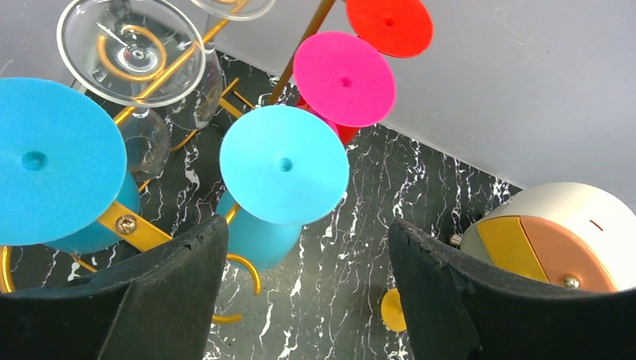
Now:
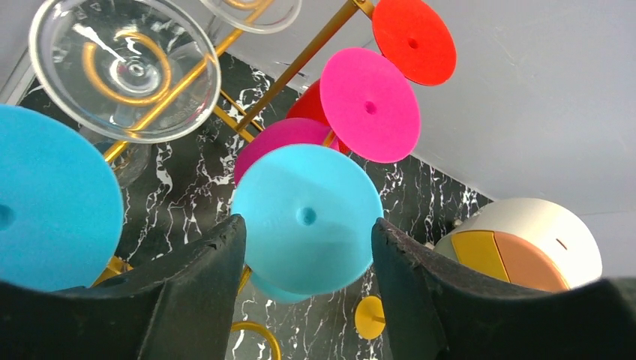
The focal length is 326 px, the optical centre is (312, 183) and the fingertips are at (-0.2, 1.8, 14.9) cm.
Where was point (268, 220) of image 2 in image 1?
[250, 167]
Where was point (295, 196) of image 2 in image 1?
[272, 148]
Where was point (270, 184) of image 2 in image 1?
[249, 138]
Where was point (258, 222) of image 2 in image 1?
[240, 172]
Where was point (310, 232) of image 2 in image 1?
[289, 177]
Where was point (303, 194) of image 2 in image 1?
[279, 147]
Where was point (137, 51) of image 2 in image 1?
[139, 40]
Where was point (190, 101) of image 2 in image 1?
[181, 77]
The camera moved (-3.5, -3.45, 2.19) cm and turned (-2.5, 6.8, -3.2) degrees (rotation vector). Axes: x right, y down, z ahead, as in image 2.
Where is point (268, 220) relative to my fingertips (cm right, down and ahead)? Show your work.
In image 1: (250, 167)
Lens distortion: small
With the camera's turn undone = (250, 167) rotated by (2.5, -6.8, 3.2) degrees = (210, 147)
Shift in y = 147 − 220 = -73 px
Pixels from centre = 147 − 183 = -36 px
Depth = (focal length × move down − pixels from centre × move ahead) ÷ shift = (326 × (-3.45) − (-36) × 2.19) ÷ (-73) = (-1124.7 − (-78.84)) ÷ (-73) = -1045.86 ÷ (-73) = 14.3 cm
Right of the camera = (x − centre x) × depth ÷ focal length = (268 − 312) × 14.3 ÷ 326 = -1.9 cm
Down from the camera = (y − centre y) × depth ÷ focal length = (220 − 183) × 14.3 ÷ 326 = 1.6 cm
Offset = (right, down, depth) − fingertips = (-1.9, 1.6, 14.3) − (-0.2, 1.8, 14.9) = (-1.7, -0.2, -0.6) cm
Would the fingertips close on that exact spot? yes
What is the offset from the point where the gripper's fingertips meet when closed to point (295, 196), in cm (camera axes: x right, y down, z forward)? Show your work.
In image 1: (272, 148)
Lens distortion: small
With the camera's turn undone = (272, 148) rotated by (2.5, -6.8, 3.2) degrees = (234, 129)
Shift in y = 129 − 196 = -67 px
Pixels from centre = 129 − 183 = -54 px
Depth = (focal length × move down − pixels from centre × move ahead) ÷ shift = (326 × (-3.45) − (-54) × 2.19) ÷ (-67) = (-1124.7 − (-118.26)) ÷ (-67) = -1006.44 ÷ (-67) = 15.0 cm
Right of the camera = (x − centre x) × depth ÷ focal length = (295 − 312) × 15.0 ÷ 326 = -0.8 cm
Down from the camera = (y − centre y) × depth ÷ focal length = (196 − 183) × 15.0 ÷ 326 = 0.6 cm
Offset = (right, down, depth) − fingertips = (-0.8, 0.6, 15.0) − (-0.2, 1.8, 14.9) = (-0.6, -1.2, 0.1) cm
Would the fingertips close on that exact spot? maybe
